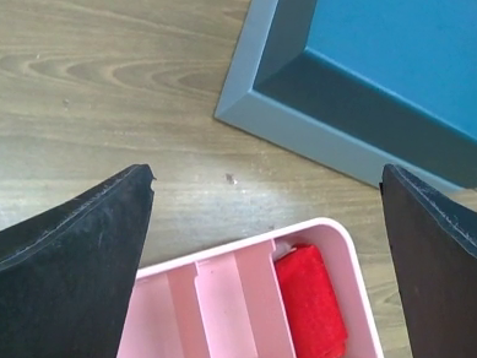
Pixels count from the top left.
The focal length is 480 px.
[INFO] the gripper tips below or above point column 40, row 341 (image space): above
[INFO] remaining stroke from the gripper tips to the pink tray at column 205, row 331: 13 millimetres
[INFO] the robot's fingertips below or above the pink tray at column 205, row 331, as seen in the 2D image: above
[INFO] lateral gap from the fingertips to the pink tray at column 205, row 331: left 47 millimetres
